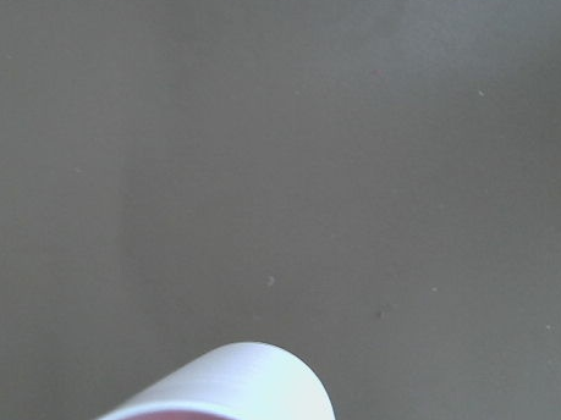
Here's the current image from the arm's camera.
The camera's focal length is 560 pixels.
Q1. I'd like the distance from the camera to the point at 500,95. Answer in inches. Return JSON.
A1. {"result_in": 9.2}

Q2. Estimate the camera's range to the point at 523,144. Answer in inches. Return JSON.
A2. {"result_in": 9.2}

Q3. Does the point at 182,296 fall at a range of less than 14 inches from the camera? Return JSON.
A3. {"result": true}

